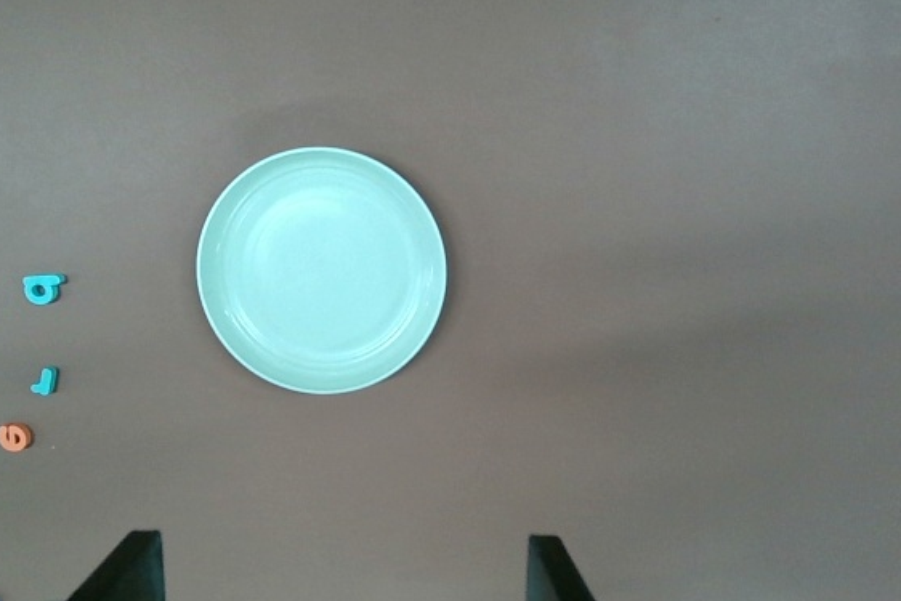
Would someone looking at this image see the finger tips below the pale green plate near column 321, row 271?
Yes.
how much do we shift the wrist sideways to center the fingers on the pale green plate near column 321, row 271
4.4 centimeters left.
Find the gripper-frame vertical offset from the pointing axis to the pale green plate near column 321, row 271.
6.1 centimeters up.
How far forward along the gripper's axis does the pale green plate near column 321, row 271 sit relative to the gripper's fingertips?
36.0 centimeters.
